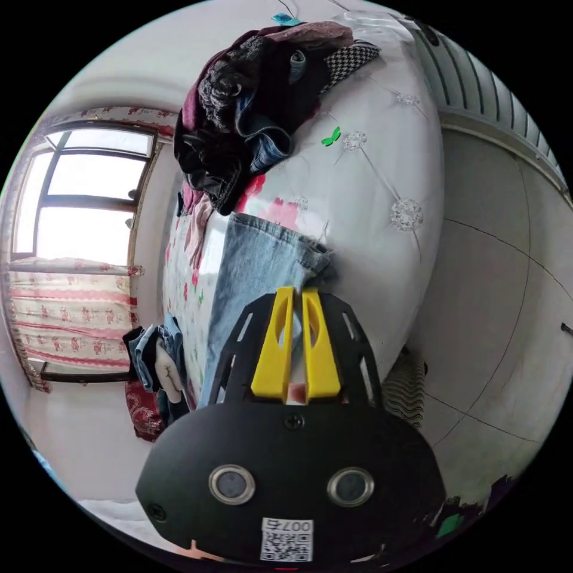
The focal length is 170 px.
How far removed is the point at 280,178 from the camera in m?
0.28

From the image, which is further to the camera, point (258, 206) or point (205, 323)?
point (205, 323)

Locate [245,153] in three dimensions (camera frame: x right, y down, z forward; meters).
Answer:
(-0.098, -0.311, 0.292)

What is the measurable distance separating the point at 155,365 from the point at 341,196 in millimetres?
1126

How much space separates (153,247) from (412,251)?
2290mm

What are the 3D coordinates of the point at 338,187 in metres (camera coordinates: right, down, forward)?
(0.067, -0.142, 0.194)

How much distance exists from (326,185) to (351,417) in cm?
25.6

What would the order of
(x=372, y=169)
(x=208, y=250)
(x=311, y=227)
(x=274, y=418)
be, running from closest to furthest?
(x=274, y=418) → (x=372, y=169) → (x=311, y=227) → (x=208, y=250)

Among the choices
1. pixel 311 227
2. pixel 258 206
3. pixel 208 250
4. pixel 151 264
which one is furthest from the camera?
pixel 151 264

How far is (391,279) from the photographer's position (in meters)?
0.16

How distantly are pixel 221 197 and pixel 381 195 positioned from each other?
1.316ft

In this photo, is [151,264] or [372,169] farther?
[151,264]

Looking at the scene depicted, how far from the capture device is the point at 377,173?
15.7cm

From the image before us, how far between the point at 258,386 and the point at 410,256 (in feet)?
0.60

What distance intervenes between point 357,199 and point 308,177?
0.342 feet

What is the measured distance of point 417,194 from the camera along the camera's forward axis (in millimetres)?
134

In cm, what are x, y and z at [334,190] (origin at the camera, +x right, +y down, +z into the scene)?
(6.2, -13.8, 19.9)

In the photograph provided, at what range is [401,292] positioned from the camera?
6.11 inches

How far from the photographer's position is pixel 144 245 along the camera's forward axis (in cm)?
146.1

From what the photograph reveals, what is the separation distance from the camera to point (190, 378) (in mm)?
759

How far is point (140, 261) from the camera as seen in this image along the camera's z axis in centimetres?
147.9

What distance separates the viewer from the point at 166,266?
1.40m

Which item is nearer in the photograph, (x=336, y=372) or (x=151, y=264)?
(x=336, y=372)
